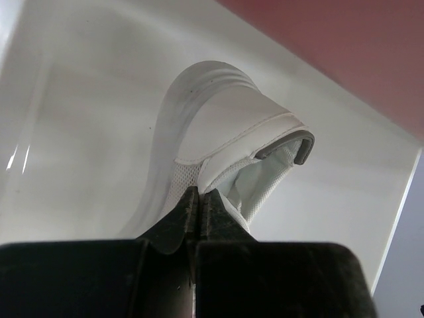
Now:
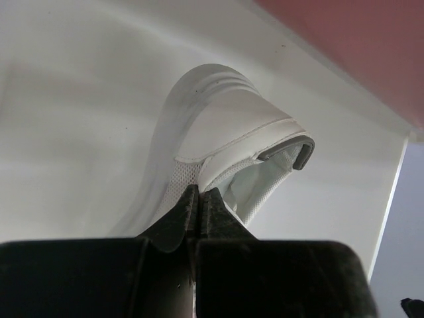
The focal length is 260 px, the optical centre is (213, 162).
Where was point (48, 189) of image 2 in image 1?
[74, 182]
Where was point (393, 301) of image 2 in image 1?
[401, 307]
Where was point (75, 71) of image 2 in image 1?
[102, 73]
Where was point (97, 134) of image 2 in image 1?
[120, 132]
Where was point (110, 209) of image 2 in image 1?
[129, 203]
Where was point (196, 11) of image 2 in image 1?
[217, 16]
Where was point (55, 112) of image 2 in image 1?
[84, 111]
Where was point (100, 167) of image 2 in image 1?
[122, 164]
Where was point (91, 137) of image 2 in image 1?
[114, 135]
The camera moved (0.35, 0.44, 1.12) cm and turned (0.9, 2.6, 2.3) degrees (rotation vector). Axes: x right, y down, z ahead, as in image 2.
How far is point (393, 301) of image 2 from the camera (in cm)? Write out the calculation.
Same point in image 1: (401, 307)
Lens distortion: small
Corrected for the turn = (401, 307) rotated by (-0.9, -2.6, -2.3) degrees = (391, 300)
Disparity in x = 391 - 393 = -2 px, too small to triangulate
Depth by eye ≈ 57.5 cm
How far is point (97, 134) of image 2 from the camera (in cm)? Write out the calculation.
Same point in image 1: (120, 132)
Lens distortion: small
Corrected for the turn = (120, 132) rotated by (-0.9, -2.6, -2.3) degrees = (106, 140)
Disparity in x = 106 - 97 = 9 px, too small to triangulate
Depth by eye ≈ 22.7 cm
